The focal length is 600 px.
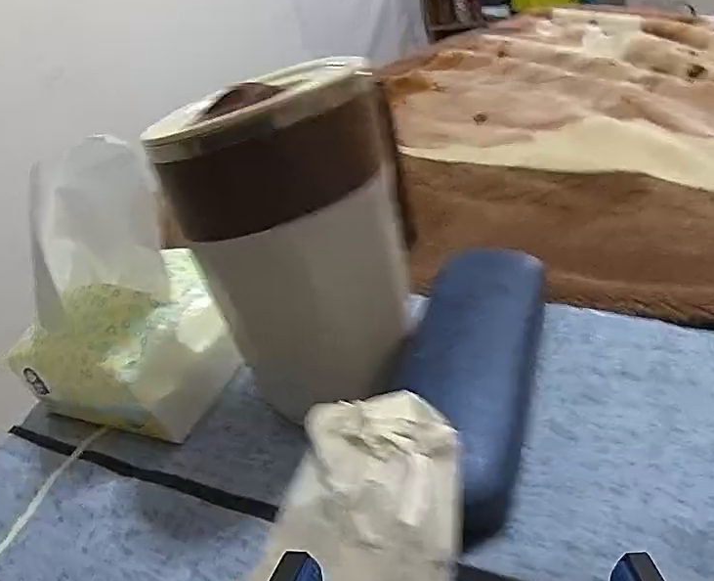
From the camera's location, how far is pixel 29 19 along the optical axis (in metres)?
1.056

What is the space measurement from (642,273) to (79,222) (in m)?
0.330

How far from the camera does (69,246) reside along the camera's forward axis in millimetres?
279

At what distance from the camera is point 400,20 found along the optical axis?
2103mm

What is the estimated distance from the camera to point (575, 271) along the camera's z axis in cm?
37.5

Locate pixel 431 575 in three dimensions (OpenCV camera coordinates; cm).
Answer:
(1.9, 7.7, 14.9)

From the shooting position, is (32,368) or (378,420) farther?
(32,368)

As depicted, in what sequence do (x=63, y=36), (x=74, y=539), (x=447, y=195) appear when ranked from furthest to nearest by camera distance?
(x=63, y=36) → (x=447, y=195) → (x=74, y=539)

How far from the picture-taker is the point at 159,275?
0.292 metres

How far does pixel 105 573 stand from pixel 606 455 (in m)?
0.209

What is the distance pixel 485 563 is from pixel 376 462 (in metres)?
0.052

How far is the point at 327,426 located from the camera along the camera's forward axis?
18.1 centimetres

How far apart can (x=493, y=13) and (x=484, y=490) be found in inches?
87.34

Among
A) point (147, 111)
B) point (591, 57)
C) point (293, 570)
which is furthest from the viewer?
point (147, 111)

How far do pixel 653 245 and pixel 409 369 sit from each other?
24.5 cm

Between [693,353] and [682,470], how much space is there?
6.7 centimetres

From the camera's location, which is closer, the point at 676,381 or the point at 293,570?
the point at 293,570

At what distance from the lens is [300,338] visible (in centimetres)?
25.5

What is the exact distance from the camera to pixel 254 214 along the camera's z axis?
0.227m

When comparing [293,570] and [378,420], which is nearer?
[293,570]

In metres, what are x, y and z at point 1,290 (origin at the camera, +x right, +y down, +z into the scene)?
(-0.736, -0.038, 1.090)

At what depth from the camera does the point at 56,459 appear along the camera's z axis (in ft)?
0.986

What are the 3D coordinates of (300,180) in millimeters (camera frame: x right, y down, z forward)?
(-22, -42, 225)
